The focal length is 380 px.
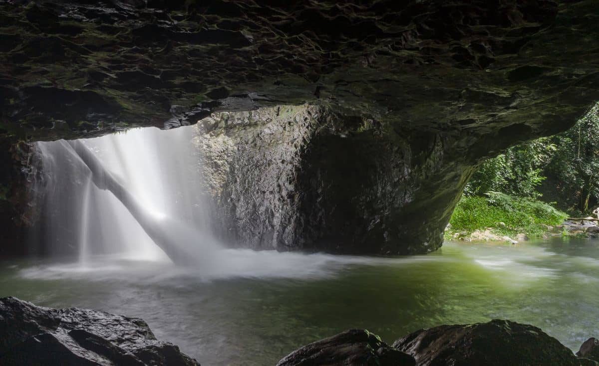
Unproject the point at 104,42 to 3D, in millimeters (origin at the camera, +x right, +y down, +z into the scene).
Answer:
(-1711, -1238, 3318)

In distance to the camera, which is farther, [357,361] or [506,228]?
[506,228]

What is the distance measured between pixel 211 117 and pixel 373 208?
4.52 meters

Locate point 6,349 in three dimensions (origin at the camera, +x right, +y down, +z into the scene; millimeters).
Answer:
(-1924, 1096, 2480)

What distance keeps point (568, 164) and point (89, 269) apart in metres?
24.8

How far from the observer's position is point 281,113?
27.9 feet

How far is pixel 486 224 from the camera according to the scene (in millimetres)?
15211

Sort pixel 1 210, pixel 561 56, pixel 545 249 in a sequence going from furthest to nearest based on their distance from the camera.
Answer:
pixel 545 249
pixel 1 210
pixel 561 56

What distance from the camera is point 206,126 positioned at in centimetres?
955

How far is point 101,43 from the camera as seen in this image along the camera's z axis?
334 cm

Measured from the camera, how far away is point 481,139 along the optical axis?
714 cm

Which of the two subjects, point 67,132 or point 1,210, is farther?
point 1,210

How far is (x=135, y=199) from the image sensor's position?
30.4ft

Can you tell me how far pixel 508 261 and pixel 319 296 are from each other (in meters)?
5.74

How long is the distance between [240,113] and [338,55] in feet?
18.6

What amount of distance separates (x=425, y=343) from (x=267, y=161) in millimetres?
6324

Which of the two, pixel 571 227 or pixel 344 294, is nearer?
pixel 344 294

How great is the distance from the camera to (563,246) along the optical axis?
12.2 meters

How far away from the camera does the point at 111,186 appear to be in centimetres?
895

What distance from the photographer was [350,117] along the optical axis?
7715 millimetres

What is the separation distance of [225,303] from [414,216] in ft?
17.9

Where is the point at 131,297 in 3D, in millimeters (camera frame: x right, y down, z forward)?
(-2329, 1584, 5227)

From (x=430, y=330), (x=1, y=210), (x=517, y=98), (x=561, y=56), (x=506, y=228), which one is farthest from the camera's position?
(x=506, y=228)
